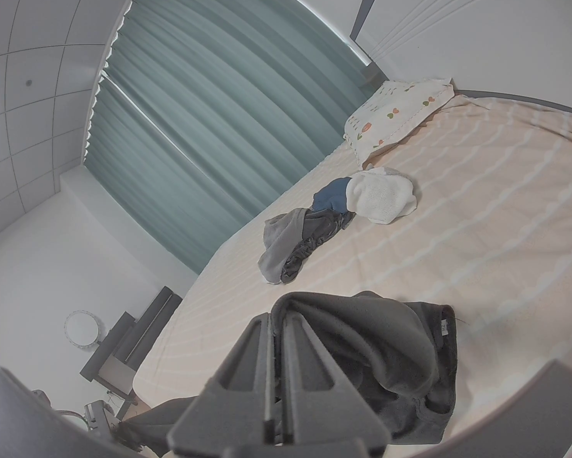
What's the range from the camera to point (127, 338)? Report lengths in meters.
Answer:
1.851 m
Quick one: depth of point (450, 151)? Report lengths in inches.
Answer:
14.8 in
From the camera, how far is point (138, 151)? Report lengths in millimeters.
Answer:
1882 mm
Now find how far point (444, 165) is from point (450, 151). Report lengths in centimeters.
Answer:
5.0 cm
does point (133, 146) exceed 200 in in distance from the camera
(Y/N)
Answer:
N
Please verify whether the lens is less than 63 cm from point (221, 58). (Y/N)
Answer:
N
